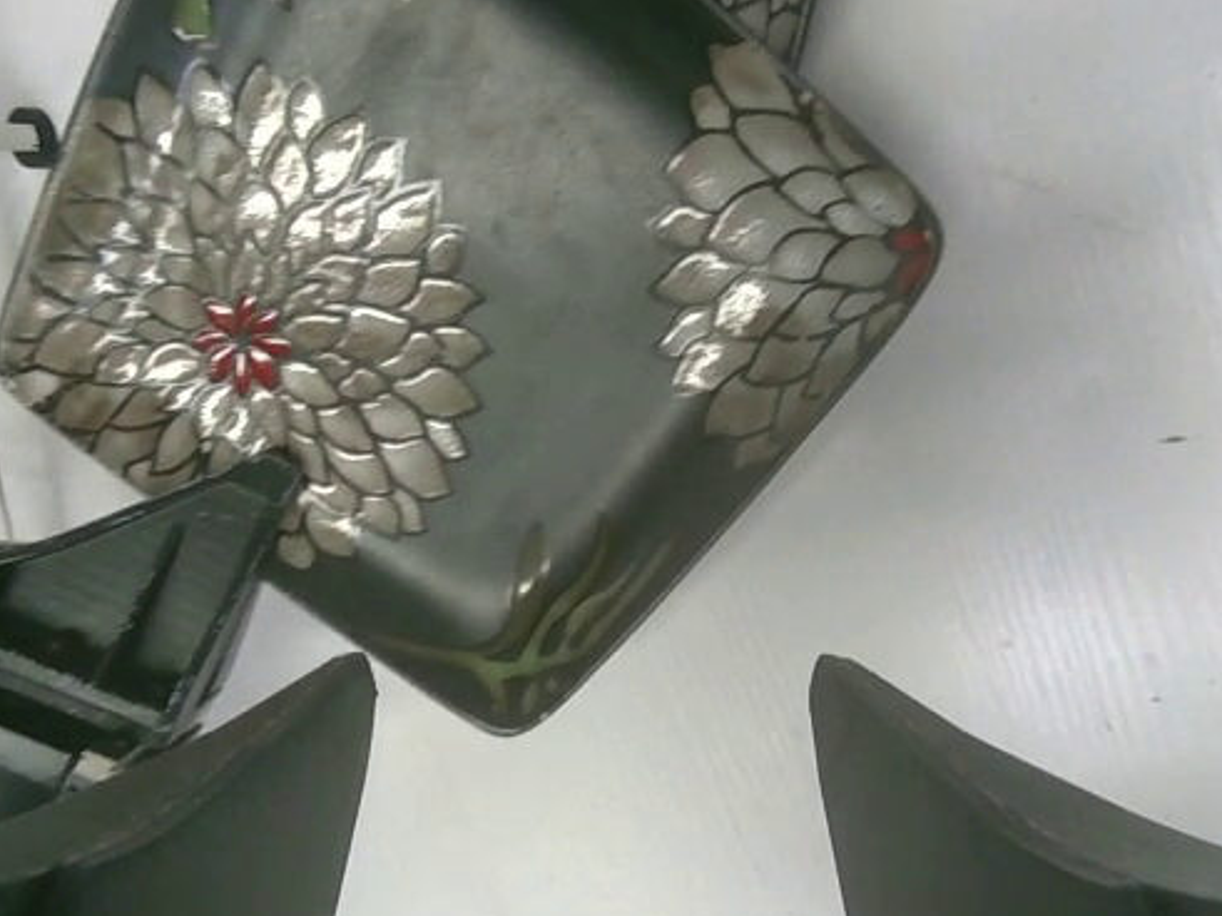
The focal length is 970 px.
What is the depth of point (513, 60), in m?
0.226
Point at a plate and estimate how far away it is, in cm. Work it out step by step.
Pixel: (486, 240)
Endpoints: (112, 21), (764, 479)
Span in pixels = sqrt((764 - 112)^2 + (479 - 21)^2) = 797 px
Actual span: about 19.6 cm
Depth = focal length * actual span / span in pixels = 970 * 19.6 / 797 = 23.9 cm
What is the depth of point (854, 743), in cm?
12.6
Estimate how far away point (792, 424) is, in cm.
24.7
